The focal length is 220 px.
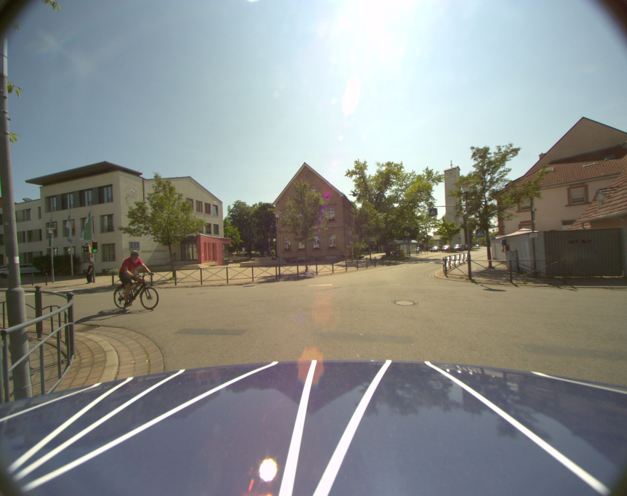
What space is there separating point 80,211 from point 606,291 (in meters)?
42.2

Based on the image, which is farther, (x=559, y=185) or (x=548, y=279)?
(x=559, y=185)

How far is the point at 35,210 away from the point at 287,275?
43420 mm

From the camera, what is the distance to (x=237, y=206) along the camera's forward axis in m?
53.7

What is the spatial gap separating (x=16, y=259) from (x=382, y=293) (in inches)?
2234

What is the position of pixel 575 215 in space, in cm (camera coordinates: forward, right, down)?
(2117, 2504, -332)

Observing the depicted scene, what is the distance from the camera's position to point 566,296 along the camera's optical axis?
23.3ft

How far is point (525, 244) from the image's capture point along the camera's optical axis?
33.9 ft

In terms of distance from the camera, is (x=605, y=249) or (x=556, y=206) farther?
(x=556, y=206)

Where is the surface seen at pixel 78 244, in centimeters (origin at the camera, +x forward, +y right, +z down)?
(2599, -2790, -75)

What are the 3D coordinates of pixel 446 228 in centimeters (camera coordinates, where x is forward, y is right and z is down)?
(5467, 3261, -534)

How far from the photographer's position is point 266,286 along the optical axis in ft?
40.7

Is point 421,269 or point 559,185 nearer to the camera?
point 421,269

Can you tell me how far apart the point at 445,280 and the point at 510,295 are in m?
4.08

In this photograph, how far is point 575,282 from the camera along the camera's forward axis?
8947 mm

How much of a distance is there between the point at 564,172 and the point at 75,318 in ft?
129

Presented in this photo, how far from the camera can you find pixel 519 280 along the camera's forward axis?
966 centimetres

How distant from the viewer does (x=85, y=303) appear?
9114mm

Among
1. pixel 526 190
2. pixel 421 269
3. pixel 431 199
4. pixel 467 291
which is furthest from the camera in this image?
pixel 431 199

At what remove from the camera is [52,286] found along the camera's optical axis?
16.6 metres

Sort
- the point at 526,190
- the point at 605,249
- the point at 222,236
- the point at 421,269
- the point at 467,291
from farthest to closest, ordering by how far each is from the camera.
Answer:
the point at 222,236 → the point at 421,269 → the point at 526,190 → the point at 605,249 → the point at 467,291

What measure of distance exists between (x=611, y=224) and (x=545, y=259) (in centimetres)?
624

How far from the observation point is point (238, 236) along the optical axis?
1725 inches
